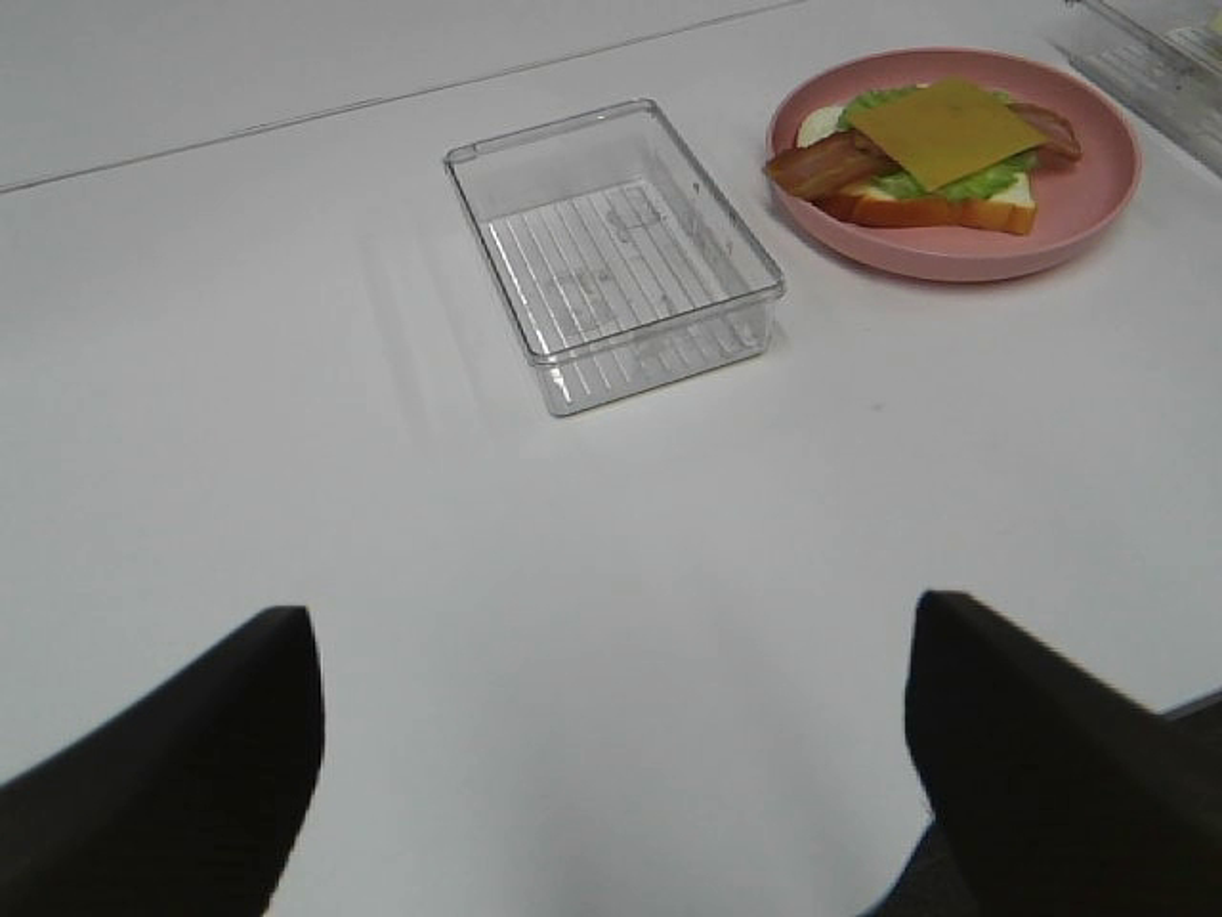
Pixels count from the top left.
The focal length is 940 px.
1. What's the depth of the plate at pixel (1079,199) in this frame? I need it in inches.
about 21.5 inches
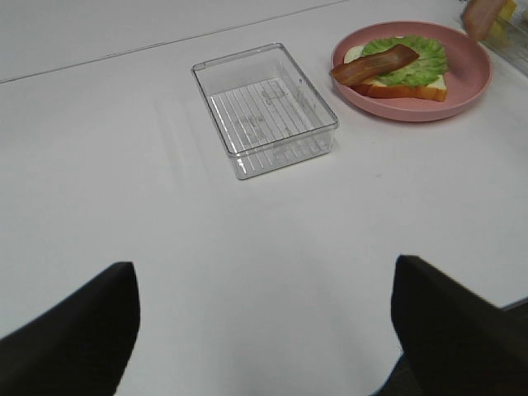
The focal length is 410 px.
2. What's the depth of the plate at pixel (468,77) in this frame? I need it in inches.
about 21.8 inches
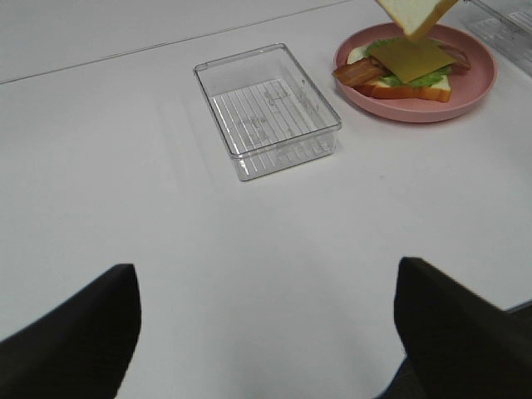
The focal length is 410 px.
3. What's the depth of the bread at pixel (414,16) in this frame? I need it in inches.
about 17.8 inches
